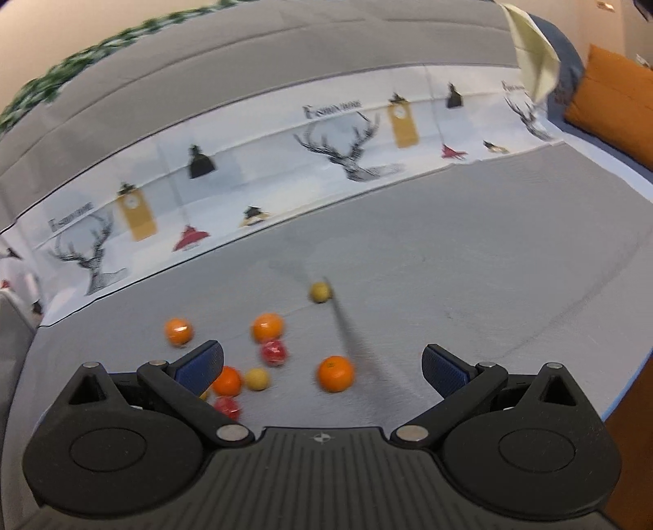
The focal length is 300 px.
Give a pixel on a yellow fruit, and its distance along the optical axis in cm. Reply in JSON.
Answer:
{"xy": [257, 379], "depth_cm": 31.3}

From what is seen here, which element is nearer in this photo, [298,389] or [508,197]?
[298,389]

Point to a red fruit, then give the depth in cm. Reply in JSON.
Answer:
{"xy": [274, 352], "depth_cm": 33.0}

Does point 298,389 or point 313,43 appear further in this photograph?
point 313,43

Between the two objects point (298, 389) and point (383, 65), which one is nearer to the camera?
point (298, 389)

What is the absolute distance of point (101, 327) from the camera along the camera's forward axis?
433mm

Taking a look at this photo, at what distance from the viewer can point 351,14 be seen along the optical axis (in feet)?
1.594

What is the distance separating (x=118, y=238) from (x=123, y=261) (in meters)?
0.052

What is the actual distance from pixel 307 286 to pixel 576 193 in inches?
23.27

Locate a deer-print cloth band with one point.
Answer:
(351, 138)

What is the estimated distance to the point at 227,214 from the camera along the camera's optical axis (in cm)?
58.5

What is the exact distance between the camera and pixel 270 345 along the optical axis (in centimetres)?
33.3

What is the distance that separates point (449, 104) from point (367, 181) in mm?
324

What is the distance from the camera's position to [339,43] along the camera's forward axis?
1.675 feet

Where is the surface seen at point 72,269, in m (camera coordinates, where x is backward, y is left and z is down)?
(-0.523, 0.578, -0.009)

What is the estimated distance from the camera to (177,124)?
19.49 inches

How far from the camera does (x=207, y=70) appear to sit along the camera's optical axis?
466 millimetres

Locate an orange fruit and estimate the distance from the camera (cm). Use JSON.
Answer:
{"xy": [335, 373], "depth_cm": 29.5}

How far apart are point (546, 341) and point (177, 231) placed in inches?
25.75

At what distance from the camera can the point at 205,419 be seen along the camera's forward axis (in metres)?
0.061

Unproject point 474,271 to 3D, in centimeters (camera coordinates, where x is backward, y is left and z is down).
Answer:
(-38.5, -20.7, -0.2)
